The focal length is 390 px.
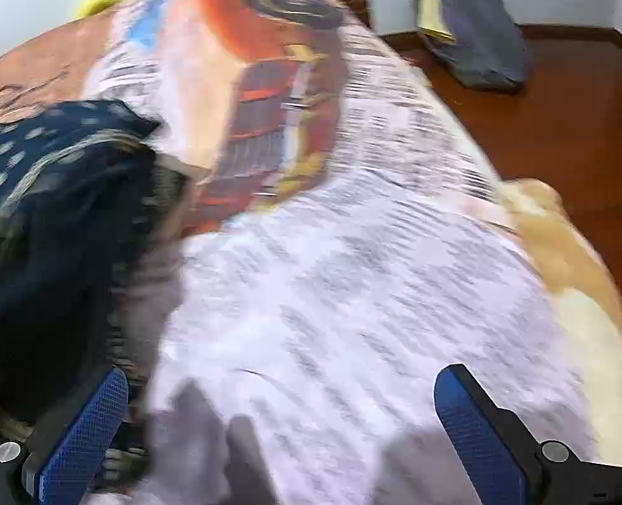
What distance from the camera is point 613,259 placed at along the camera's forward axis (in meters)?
0.734

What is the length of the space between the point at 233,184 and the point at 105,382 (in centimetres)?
21.6

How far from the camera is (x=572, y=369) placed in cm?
14.8

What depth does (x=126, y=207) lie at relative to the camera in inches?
7.14

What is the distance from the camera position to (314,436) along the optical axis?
151 millimetres

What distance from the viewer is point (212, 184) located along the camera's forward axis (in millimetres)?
289

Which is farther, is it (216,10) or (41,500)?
(216,10)

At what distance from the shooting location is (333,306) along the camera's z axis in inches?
7.38

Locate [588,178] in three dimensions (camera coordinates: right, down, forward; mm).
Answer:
(772, -207, 873)

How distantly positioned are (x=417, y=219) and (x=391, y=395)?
0.105 metres

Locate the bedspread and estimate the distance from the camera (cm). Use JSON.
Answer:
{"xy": [354, 289], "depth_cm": 19.1}

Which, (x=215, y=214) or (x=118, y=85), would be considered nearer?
(x=215, y=214)

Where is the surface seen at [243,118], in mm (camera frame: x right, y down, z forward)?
(-60, -124, 344)

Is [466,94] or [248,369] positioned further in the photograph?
[466,94]

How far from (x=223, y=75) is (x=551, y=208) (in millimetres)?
331

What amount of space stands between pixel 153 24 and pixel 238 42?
113 millimetres

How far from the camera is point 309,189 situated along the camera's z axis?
25.9 centimetres

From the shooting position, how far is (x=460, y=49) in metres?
1.052
